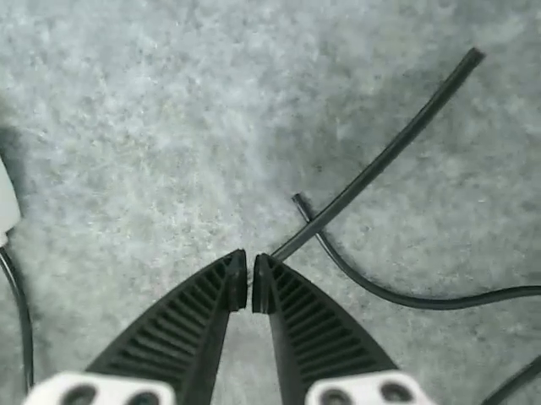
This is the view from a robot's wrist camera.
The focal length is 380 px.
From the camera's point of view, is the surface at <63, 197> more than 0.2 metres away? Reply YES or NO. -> NO
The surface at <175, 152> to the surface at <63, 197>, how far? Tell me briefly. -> Around 0.055 metres, point to point.
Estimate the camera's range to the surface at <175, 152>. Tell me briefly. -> About 0.161 metres.
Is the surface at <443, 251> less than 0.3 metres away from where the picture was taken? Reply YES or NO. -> YES
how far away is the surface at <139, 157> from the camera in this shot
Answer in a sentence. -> It's 0.162 metres away.
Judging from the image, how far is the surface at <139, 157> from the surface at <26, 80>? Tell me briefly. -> Roughly 0.055 metres.
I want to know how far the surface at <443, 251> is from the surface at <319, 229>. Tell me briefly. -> Close to 0.053 metres.
